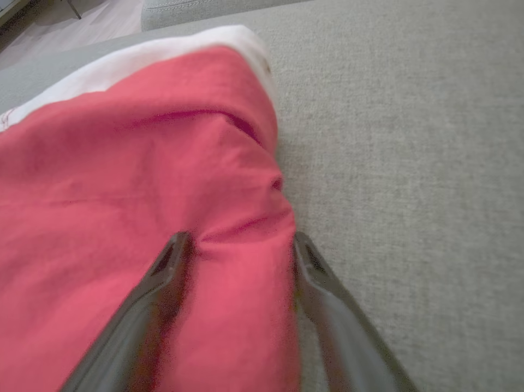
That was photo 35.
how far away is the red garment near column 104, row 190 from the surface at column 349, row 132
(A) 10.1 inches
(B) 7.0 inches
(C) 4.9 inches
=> (C)
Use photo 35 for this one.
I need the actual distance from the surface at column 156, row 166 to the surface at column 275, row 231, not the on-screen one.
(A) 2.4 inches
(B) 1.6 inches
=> (A)
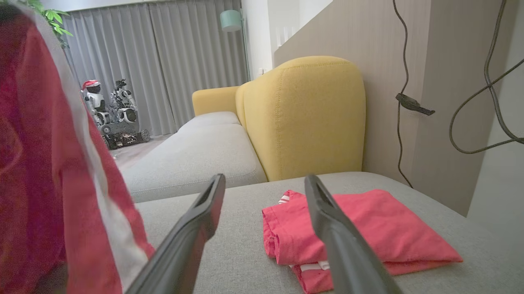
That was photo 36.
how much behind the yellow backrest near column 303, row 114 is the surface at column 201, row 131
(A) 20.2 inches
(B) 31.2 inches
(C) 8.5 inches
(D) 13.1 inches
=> (B)
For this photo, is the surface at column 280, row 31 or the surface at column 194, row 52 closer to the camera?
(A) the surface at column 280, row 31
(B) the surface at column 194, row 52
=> (A)
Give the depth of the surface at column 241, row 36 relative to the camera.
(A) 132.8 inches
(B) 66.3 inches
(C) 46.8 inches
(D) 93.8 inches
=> (A)
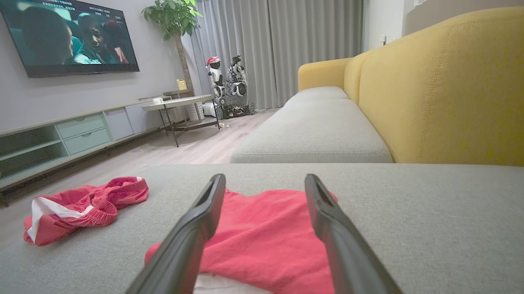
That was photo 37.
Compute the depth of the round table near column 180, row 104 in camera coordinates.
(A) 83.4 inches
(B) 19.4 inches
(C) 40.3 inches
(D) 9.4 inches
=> (A)
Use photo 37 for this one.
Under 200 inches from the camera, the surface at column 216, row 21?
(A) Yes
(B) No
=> (A)
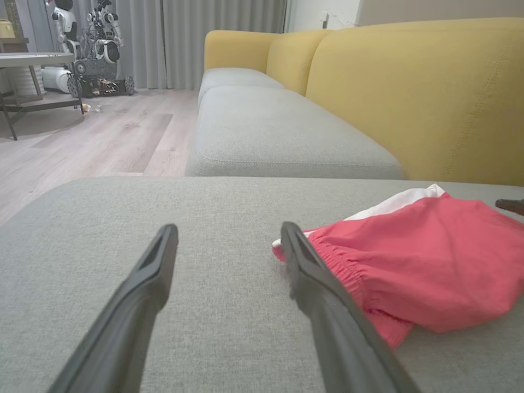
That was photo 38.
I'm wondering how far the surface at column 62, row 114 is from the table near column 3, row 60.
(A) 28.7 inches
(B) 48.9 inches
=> (A)
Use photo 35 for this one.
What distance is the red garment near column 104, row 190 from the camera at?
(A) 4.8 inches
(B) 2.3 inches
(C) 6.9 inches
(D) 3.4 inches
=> (A)
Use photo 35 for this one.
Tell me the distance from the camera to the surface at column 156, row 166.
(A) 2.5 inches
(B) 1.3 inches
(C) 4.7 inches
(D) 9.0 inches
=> (C)
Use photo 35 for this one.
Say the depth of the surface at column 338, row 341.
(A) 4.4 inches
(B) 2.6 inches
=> (B)
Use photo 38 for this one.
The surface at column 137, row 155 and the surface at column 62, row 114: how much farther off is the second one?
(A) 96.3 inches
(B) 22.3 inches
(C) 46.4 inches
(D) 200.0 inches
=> (B)
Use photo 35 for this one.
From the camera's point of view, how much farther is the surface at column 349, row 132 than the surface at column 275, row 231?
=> 1.3 inches
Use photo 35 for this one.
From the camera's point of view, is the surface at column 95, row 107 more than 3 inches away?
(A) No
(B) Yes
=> (B)
